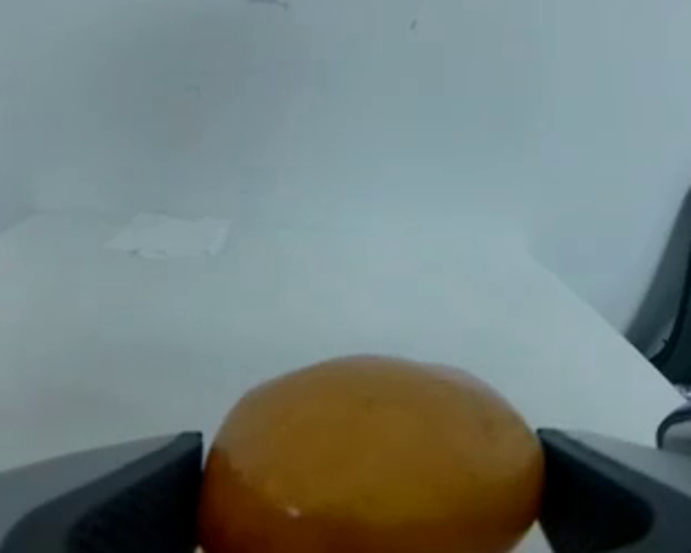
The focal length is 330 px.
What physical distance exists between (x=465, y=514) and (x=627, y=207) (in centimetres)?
67.4

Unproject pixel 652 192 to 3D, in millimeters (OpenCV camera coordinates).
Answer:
(580, -163, 477)

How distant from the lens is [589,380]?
0.261 meters

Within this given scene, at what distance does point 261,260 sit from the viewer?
1.229ft

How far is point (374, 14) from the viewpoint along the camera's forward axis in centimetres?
33.6

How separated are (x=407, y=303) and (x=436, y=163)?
21.5 centimetres

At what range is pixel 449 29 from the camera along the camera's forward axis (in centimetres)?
34.7

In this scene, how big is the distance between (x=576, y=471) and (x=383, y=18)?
0.452 m

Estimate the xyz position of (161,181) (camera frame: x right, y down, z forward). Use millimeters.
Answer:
(-248, -126, 417)

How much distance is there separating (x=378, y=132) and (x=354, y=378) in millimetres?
384

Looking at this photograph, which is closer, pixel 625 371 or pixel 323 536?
pixel 323 536

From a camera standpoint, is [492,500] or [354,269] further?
[354,269]

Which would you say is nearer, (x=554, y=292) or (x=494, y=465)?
(x=494, y=465)

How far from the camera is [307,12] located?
331 millimetres

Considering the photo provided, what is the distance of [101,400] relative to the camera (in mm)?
198

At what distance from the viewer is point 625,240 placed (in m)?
0.527

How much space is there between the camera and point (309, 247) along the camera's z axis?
1.358ft
